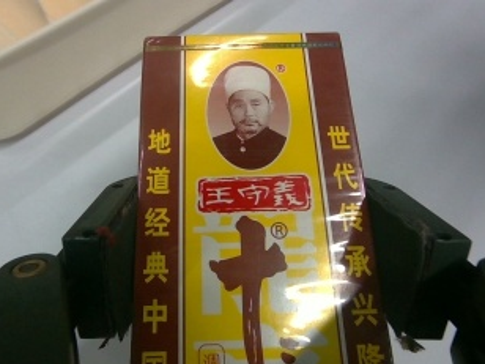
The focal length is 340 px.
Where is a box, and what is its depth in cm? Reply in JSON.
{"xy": [257, 303], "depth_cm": 6.8}
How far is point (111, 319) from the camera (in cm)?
6.3
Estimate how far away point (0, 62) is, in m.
0.133
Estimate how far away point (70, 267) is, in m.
0.060
